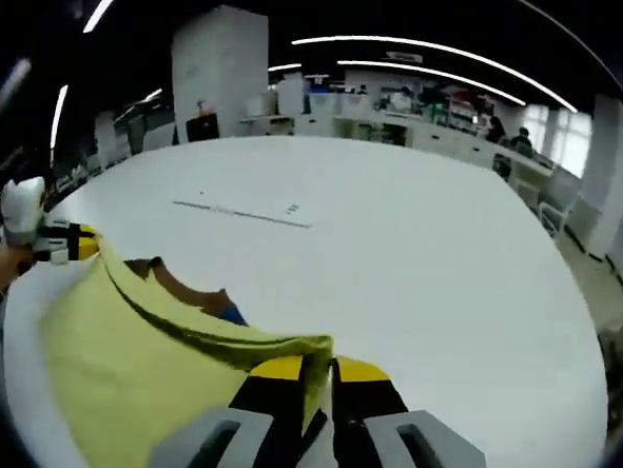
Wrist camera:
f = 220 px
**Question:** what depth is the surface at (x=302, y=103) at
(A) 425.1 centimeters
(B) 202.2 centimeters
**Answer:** (B) 202.2 centimeters

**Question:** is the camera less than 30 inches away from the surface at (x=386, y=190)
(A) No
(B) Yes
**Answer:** (B) Yes

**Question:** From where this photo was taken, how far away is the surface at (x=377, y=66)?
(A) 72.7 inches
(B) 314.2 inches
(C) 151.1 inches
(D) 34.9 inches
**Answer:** (C) 151.1 inches

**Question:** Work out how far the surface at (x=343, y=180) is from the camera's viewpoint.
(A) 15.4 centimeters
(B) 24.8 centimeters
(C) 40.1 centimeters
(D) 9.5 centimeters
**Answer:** (C) 40.1 centimeters

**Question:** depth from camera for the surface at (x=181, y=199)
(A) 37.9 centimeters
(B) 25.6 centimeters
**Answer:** (A) 37.9 centimeters

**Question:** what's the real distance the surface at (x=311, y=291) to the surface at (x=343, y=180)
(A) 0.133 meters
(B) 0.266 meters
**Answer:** (B) 0.266 meters

